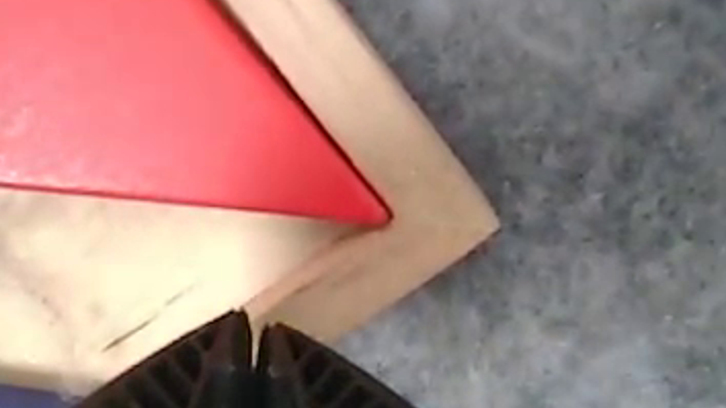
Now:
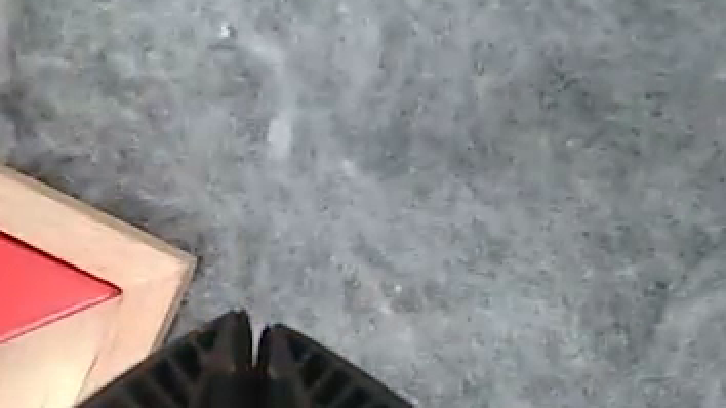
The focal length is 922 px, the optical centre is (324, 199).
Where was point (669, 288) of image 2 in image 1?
out of view
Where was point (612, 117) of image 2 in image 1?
out of view
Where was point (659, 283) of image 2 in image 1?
out of view
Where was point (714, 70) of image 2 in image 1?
out of view
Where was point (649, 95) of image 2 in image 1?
out of view
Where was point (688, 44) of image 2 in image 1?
out of view
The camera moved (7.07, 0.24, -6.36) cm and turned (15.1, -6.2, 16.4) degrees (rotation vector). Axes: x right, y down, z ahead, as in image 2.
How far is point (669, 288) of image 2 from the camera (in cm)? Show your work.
In image 1: out of view, so can't triangulate
Estimated depth ≈ 17.8 cm
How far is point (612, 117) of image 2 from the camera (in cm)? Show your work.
In image 1: out of view, so can't triangulate
Estimated depth ≈ 17.7 cm
